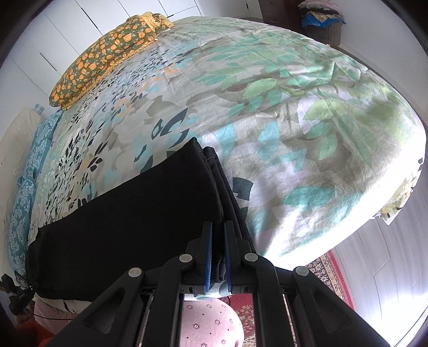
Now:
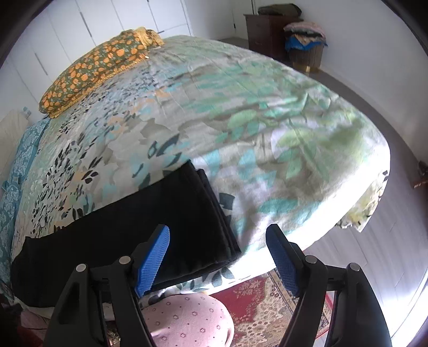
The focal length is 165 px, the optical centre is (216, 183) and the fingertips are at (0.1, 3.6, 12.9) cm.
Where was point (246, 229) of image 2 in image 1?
[267, 228]
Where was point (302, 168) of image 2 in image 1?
[339, 147]
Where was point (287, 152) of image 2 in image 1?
[319, 125]
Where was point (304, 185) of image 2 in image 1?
[342, 169]
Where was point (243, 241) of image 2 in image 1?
[261, 243]
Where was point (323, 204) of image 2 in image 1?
[365, 196]
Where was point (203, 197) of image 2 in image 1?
[207, 181]
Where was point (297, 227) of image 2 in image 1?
[333, 226]
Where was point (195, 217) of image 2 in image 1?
[199, 208]
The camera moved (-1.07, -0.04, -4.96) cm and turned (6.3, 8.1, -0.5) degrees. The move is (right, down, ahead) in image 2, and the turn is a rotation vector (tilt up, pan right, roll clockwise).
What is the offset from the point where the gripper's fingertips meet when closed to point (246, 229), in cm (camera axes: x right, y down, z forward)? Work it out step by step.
Match in image 1: (267, 228)
Lens distortion: small
Corrected for the turn = (267, 228) rotated by (-6.3, -8.1, 0.5) degrees = (243, 247)
Disparity in y = 247 - 229 = 18 px
Pixels from centre = 247 - 183 = 64 px
Depth = (focal length * move down - pixels from centre * move ahead) / disparity = (165 * (-0.04) - 64 * (-4.96)) / 18 = (-6.6 - (-317.44)) / 18 = 310.84 / 18 = 17.3 cm
Right of the camera ~ 3.3 cm
Down from the camera ~ 5.0 cm
Offset = (right, down, depth) - fingertips = (3.3, 5.0, 17.3) - (0.1, 3.6, 12.9) = (3.2, 1.4, 4.4) cm
Between the fingers? no
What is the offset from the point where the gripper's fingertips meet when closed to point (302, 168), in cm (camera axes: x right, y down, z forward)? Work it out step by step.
Match in image 1: (339, 147)
Lens distortion: too large to triangulate
Depth ~ 20.1 cm
Right of the camera ~ 11.7 cm
Down from the camera ~ -2.0 cm
Offset = (right, down, depth) - fingertips = (11.7, -2.0, 20.1) - (0.1, 3.6, 12.9) = (11.6, -5.6, 7.2) cm
Between the fingers? no
